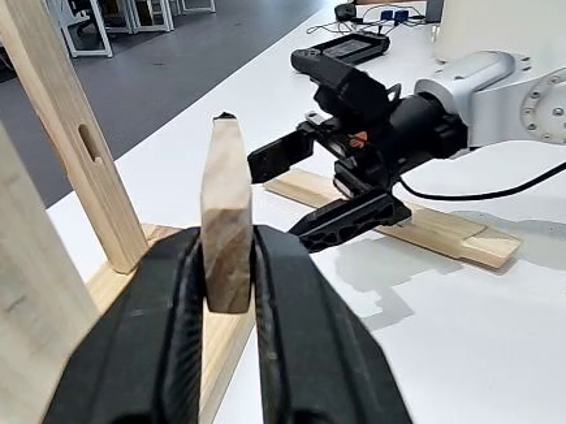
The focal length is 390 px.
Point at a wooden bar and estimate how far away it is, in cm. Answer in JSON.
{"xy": [21, 18], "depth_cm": 23.0}
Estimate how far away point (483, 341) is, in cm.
26.9
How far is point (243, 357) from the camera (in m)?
0.287
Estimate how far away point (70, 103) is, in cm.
26.8
